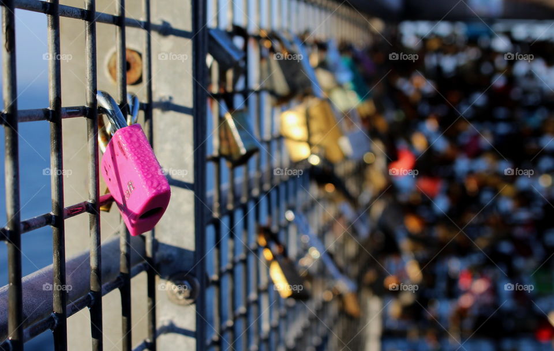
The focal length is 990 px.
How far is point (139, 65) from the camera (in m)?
0.58
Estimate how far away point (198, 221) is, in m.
0.61
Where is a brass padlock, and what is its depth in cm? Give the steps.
Pixel: (281, 267)
Opposite edges: (259, 227), (299, 299)
Size in pixels = sqrt((299 - 259)^2 + (299 - 227)^2) = 82 px
Actual size ≈ 6.8 cm
Distance = focal length * actual size / size in pixels = 990 * 6.8 / 82 = 82.1 cm
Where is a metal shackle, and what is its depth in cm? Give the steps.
Pixel: (111, 111)
Opposite edges: (100, 90), (120, 128)
Size in pixels = sqrt((120 - 100)^2 + (128 - 90)^2) = 43 px
Actual size ≈ 2.0 cm
Distance = focal length * actual size / size in pixels = 990 * 2.0 / 43 = 46.0 cm
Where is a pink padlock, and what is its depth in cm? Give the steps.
Pixel: (132, 172)
Opposite edges: (105, 92), (149, 229)
Size in pixels = sqrt((149 - 105)^2 + (229 - 92)^2) = 144 px
Actual size ≈ 6.4 cm
Distance = focal length * actual size / size in pixels = 990 * 6.4 / 144 = 44.0 cm
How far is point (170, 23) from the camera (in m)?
0.60
